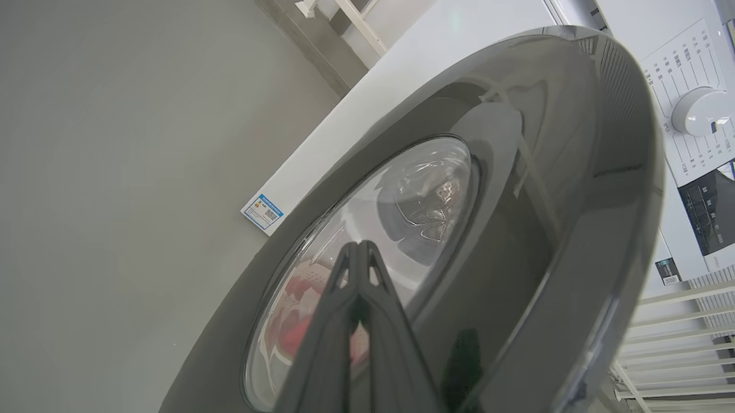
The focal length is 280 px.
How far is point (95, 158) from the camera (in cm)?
49.9
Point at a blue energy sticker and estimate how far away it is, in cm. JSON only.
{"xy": [264, 214], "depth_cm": 66.8}
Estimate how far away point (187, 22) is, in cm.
71.5
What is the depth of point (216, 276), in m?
0.576
